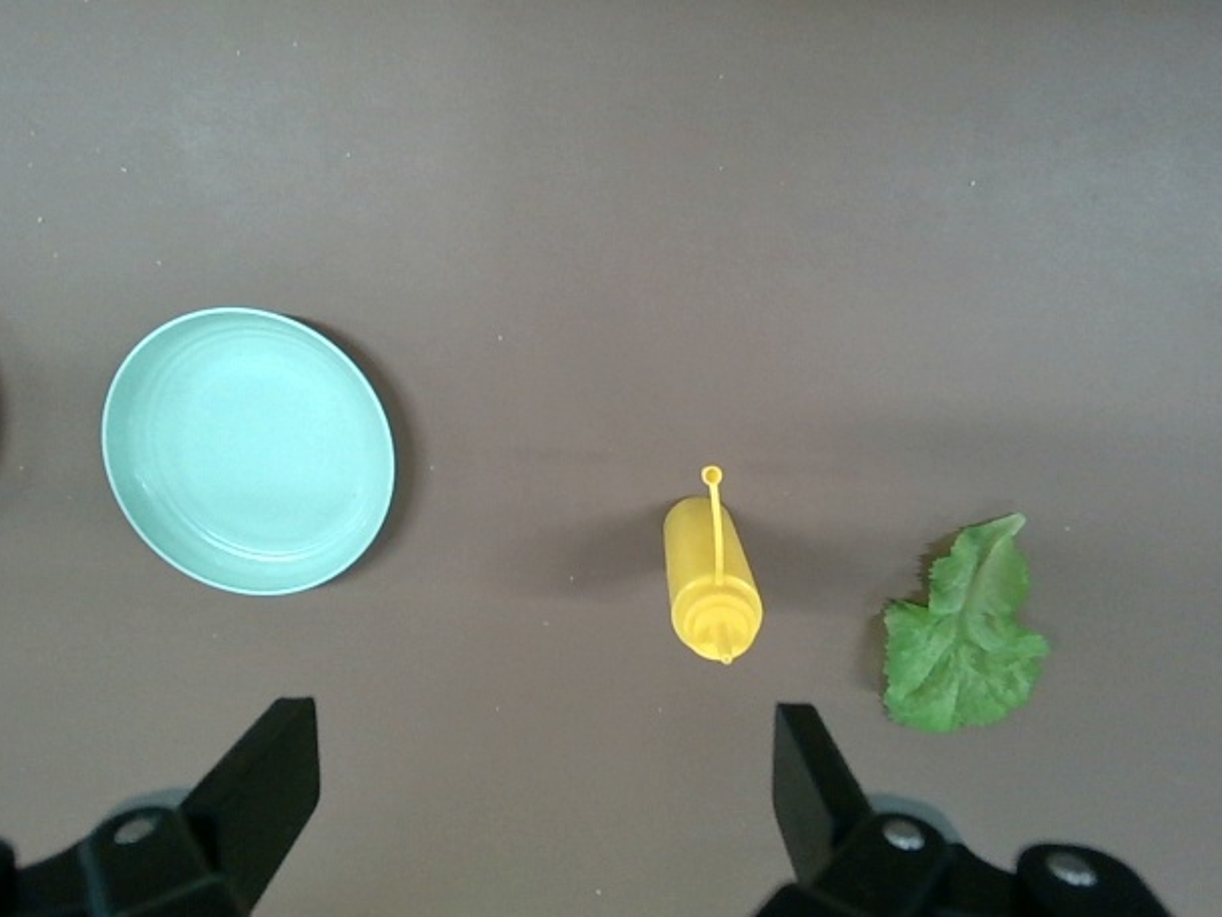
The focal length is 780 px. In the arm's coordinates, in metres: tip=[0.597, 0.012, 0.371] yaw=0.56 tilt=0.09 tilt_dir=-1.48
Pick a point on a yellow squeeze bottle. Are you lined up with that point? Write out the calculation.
Yellow squeeze bottle: pixel (716, 610)
Spot straight below the gripper: (604, 418)
Gap right in the image ~ 0.060 m
Gap up in the image ~ -0.072 m
Image right, in the arm's axes = (cos(yaw), sin(yaw)) = (cos(0.56), sin(0.56)) = (0.847, 0.531)
Image up, in the arm's axes = (-sin(yaw), cos(yaw)) = (-0.531, 0.847)
Move = gap right * image right + gap up * image up = 0.060 * (0.847, 0.531) + (-0.072) * (-0.531, 0.847) = (0.089, -0.029) m
Goal = tip + move = (0.597, 0.012) + (0.089, -0.029) = (0.686, -0.017) m
Distance to move = sqrt(0.089**2 + (-0.029)**2) = 0.094 m
Lined up (within 0.02 m)? 0.094 >= 0.02, so no
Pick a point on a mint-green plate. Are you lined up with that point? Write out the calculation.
Mint-green plate: pixel (248, 445)
Spot straight below the gripper: (604, 418)
Gap right in the image ~ -0.247 m
Gap up in the image ~ -0.016 m
Image right, in the arm's axes = (cos(yaw), sin(yaw)) = (cos(0.56), sin(0.56)) = (0.847, 0.531)
Image up, in the arm's axes = (-sin(yaw), cos(yaw)) = (-0.531, 0.847)
Move = gap right * image right + gap up * image up = -0.247 * (0.847, 0.531) + (-0.016) * (-0.531, 0.847) = (-0.201, -0.145) m
Goal = tip + move = (0.597, 0.012) + (-0.201, -0.145) = (0.396, -0.133) m
Distance to move = sqrt((-0.201)**2 + (-0.145)**2) = 0.248 m
Lined up (within 0.02 m)? 0.248 >= 0.02, so no
